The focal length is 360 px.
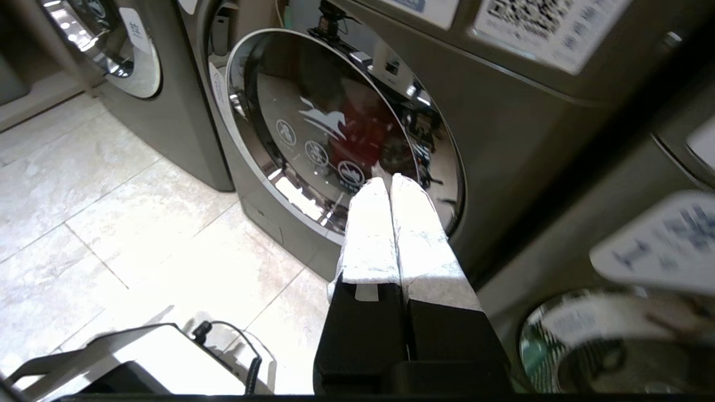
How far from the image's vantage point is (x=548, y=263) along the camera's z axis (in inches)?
19.18

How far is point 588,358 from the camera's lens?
1.788 ft

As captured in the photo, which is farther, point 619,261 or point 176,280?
point 176,280

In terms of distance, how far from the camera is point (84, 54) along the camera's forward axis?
1.048 metres

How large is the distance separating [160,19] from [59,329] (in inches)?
34.02

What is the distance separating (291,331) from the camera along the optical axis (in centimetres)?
103.1

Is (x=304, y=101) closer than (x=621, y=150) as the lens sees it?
No

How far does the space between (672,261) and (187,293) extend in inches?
43.28

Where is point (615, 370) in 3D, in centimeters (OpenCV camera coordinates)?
(37.7, 25.2, 52.7)

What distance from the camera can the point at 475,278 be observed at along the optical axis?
2.269 ft

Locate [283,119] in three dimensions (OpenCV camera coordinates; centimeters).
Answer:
(-14.2, -14.9, 67.9)

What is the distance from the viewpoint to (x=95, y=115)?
4.562ft

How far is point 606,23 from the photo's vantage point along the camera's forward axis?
0.945ft

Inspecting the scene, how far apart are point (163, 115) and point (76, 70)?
1.937 ft

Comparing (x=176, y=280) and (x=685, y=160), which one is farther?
(x=176, y=280)

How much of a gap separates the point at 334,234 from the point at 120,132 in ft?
3.418

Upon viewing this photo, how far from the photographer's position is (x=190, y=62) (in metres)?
0.823

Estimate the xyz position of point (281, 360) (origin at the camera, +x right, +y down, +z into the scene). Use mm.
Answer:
(-212, 441, 988)

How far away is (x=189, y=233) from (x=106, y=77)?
51.4 centimetres

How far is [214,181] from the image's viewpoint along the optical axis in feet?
3.962

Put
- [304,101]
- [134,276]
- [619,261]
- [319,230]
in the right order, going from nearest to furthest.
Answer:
[619,261], [304,101], [319,230], [134,276]

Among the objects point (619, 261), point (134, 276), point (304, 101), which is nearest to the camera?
point (619, 261)

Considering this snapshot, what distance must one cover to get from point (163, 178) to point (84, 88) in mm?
547
